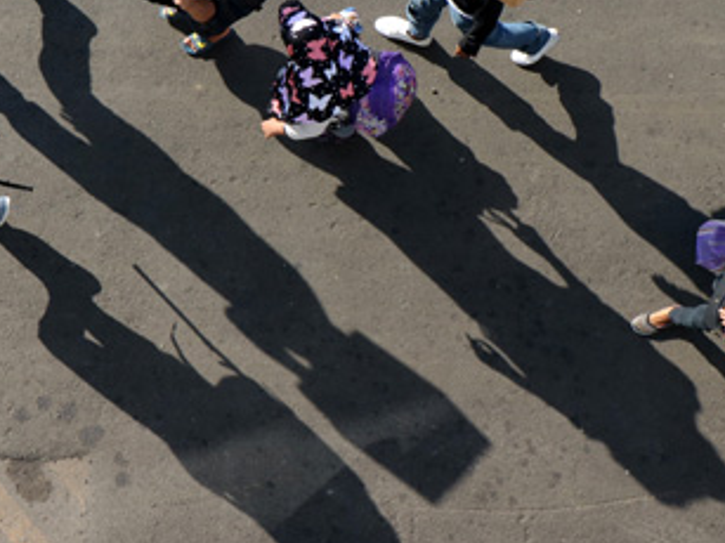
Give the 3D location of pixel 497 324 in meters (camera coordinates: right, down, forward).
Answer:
(0.84, 0.33, 5.62)

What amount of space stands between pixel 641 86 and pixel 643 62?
18 centimetres

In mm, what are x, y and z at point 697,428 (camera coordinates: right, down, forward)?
(2032, 950, 5396)

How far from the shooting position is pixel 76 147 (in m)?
6.08

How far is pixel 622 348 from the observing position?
552 cm

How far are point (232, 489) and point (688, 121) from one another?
3.73 m

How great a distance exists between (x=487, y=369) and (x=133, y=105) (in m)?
2.92

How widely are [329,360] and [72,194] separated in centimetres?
201

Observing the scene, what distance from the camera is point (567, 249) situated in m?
5.69

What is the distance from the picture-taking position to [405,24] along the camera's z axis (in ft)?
19.6

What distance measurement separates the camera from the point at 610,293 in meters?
5.61

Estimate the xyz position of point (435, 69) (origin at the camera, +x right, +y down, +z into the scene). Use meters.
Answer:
(0.50, -1.36, 6.03)

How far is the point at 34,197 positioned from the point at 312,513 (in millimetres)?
2708

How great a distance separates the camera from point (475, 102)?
5972 millimetres

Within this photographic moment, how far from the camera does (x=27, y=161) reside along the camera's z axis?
607cm

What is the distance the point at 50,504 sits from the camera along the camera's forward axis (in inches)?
221

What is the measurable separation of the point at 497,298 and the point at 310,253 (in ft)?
4.00

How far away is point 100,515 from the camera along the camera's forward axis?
558 centimetres
